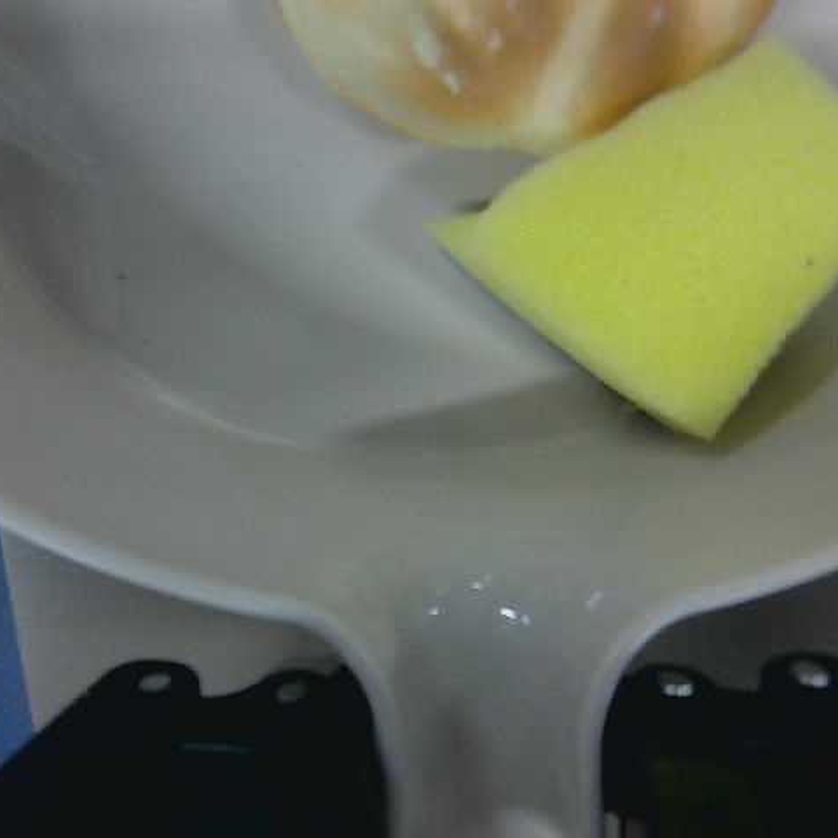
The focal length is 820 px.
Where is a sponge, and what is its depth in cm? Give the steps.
Position in the image: (676, 243)
Edge pixels: (561, 344), (800, 57)
Size in pixels = sqrt((800 - 561)**2 + (344 - 57)**2) = 373 px
Real size ~ 6.4 cm
Distance from the camera = focal length * real size / size in pixels = 820 * 6.4 / 373 = 14.1 cm
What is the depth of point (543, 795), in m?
0.118
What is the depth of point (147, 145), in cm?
16.2
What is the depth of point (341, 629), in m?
0.134
